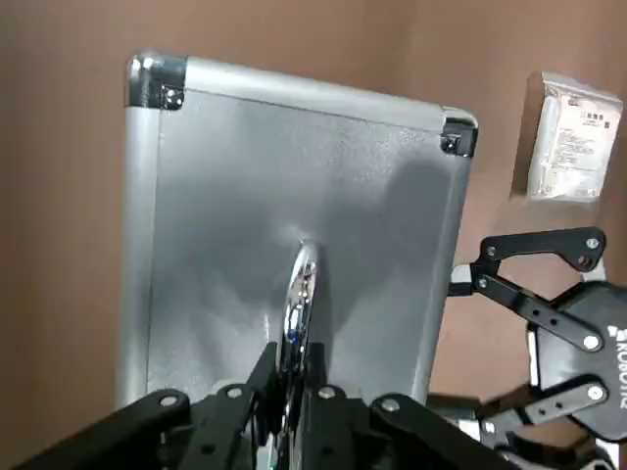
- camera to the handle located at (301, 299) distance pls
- 13.9 cm
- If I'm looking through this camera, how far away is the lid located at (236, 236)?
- 16.0 cm
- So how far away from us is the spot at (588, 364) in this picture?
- 19.6 cm
